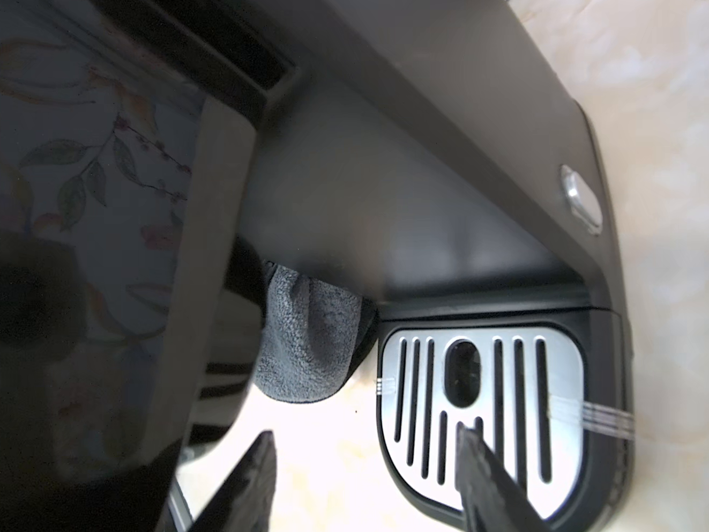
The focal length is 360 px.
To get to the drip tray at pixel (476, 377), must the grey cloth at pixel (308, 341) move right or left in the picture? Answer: Right.
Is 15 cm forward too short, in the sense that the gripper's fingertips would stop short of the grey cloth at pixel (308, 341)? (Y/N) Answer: N.
